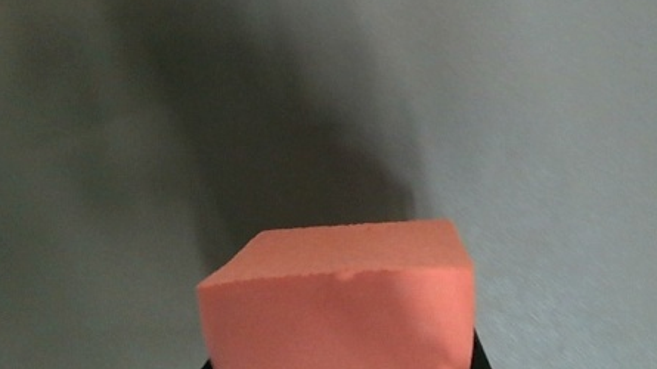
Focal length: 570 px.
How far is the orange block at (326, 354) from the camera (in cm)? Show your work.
Real size ≈ 5.5 cm
Opposite edges: (210, 354), (470, 354)
Size in pixels = 470 - 210 = 260 px
Distance = focal length * real size / size in pixels = 570 * 5.5 / 260 = 12.1 cm
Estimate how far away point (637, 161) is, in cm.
21.7
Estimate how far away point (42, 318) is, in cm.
21.2
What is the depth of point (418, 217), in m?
0.21
